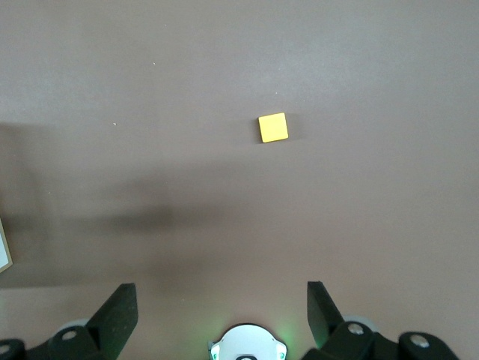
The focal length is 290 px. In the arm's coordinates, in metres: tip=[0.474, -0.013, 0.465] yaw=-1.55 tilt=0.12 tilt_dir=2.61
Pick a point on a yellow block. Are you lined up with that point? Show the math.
Yellow block: pixel (273, 127)
Where the gripper would land: (248, 161)
Error right in the image ≈ 0.050 m
Error up in the image ≈ 0.071 m
Image right, in the arm's axes = (cos(yaw), sin(yaw)) = (cos(-1.55), sin(-1.55)) = (0.021, -1.000)
Image up, in the arm's axes = (-sin(yaw), cos(yaw)) = (1.000, 0.021)
Move = error right * image right + error up * image up = 0.050 * (0.021, -1.000) + 0.071 * (1.000, 0.021) = (0.072, -0.049) m
New position = tip + move = (0.474, -0.013) + (0.072, -0.049) = (0.546, -0.062) m
Distance to move = sqrt(0.072^2 + (-0.049)^2) = 0.087 m
Lined up (within 0.02 m)? 0.087 >= 0.02, so no
